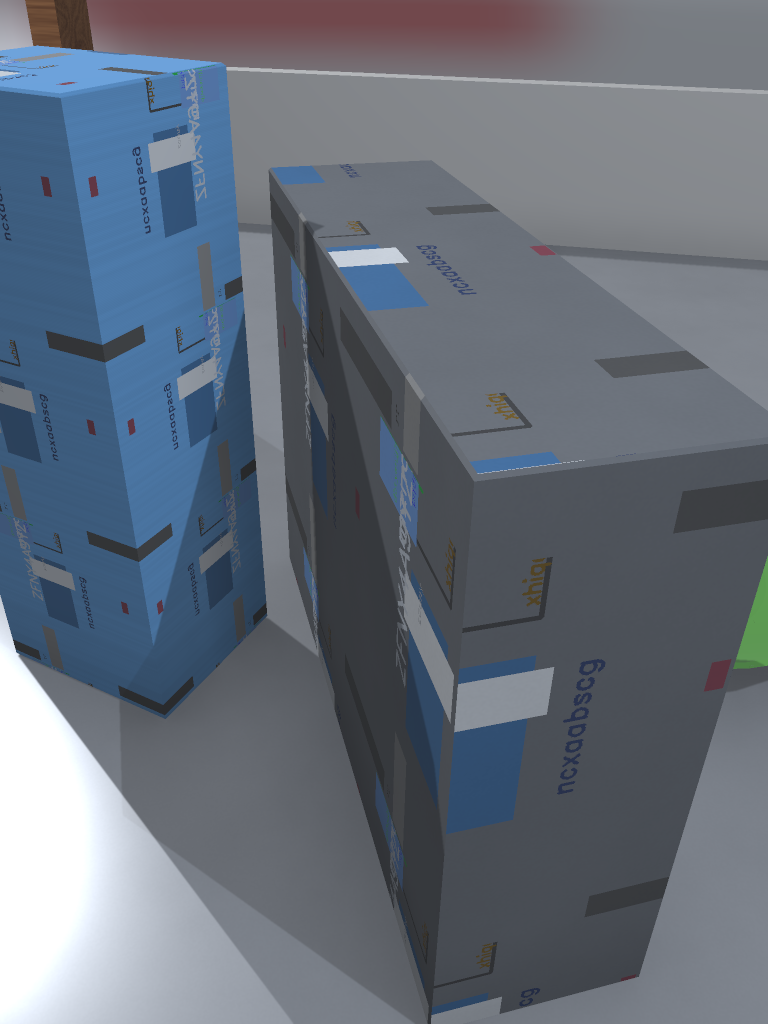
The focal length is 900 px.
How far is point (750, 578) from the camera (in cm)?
16.8
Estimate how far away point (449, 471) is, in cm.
15.1
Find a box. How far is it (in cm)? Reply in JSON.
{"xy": [506, 572], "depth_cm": 15.1}
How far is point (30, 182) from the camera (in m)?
0.22
